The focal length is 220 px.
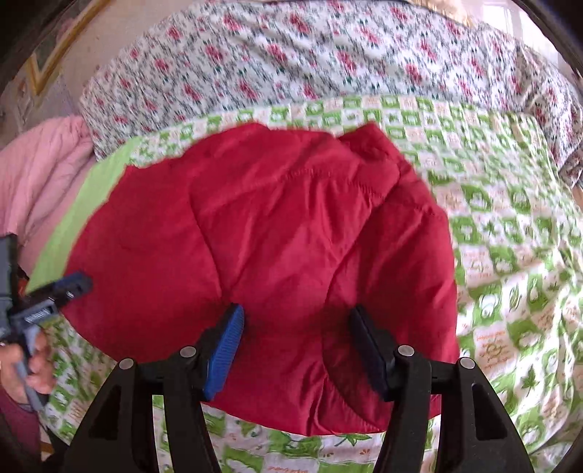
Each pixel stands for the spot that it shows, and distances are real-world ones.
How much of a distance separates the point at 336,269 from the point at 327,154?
106 millimetres

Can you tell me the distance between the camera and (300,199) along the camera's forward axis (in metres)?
0.149

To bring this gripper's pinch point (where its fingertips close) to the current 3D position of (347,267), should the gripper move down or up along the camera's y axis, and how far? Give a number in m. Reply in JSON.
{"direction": "up", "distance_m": 0.025}

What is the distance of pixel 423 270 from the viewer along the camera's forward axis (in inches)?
4.34

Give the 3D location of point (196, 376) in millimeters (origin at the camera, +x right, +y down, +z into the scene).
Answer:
(-34, 43, 62)

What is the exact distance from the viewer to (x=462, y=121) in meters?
0.317

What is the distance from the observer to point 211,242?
0.466 ft

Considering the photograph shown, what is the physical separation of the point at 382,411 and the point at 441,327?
52 mm

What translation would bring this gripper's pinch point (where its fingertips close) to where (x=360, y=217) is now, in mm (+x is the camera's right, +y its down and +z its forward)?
(42, -57, 12)

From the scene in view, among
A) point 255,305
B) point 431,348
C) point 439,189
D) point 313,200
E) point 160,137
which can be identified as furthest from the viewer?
point 160,137

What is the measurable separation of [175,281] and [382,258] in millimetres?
131

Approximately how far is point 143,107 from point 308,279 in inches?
26.50

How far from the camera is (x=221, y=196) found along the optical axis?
0.163m

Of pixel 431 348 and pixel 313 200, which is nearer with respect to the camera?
pixel 431 348

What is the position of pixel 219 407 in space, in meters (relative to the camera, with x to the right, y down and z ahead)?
(-0.044, 0.094, 0.102)

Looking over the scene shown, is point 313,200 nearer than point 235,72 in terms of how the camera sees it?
Yes

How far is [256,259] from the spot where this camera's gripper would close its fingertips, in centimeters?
3.9

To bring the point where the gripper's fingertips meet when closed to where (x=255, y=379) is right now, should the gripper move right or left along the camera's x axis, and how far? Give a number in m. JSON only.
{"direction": "left", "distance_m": 0.022}

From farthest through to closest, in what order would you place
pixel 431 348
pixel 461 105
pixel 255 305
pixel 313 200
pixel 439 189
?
pixel 461 105 → pixel 439 189 → pixel 313 200 → pixel 255 305 → pixel 431 348

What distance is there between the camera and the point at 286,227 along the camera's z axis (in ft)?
0.451

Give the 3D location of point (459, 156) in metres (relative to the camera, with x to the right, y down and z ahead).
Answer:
(0.279, -0.158, 0.281)

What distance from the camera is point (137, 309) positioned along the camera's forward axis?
124 mm

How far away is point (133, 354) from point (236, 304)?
94 mm

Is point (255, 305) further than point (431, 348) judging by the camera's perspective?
Yes

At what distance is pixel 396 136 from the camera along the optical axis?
13.38 inches

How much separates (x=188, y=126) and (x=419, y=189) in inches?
21.43

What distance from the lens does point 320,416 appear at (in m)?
0.089
